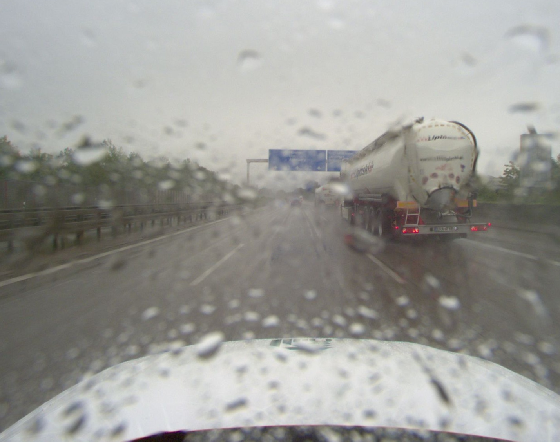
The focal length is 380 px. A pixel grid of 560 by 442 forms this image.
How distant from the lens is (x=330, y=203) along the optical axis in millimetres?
47922

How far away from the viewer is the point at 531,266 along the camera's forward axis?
7755 mm

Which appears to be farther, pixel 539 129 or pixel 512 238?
pixel 539 129

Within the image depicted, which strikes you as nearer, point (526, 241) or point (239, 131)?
point (526, 241)

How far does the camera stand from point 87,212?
14.3 m

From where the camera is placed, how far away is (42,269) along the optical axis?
8.72m

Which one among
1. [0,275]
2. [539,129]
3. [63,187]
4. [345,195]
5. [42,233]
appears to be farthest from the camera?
[63,187]

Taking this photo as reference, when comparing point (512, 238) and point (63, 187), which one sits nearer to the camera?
point (512, 238)

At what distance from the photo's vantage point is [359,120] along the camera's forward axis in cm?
6325

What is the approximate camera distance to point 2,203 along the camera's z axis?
37133mm

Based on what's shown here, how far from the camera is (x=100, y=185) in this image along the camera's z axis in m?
59.3

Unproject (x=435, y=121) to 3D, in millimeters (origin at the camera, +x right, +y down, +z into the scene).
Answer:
(4087, -2559, 9575)

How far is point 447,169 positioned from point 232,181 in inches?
2274

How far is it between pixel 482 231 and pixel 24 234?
40.8 feet

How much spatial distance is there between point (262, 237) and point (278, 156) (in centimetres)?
1424

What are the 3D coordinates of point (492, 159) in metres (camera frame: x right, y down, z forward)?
(5.66, -1.61, 9.75)

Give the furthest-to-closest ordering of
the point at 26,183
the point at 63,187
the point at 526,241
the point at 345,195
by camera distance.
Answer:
the point at 63,187
the point at 26,183
the point at 345,195
the point at 526,241

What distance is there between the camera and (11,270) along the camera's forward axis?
8.73 m

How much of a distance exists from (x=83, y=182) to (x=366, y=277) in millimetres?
50015

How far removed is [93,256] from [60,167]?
154 ft

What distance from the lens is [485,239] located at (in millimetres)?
9805

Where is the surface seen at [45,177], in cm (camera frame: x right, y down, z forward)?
(-2776, -531, 4635)

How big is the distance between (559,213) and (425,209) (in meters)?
7.81
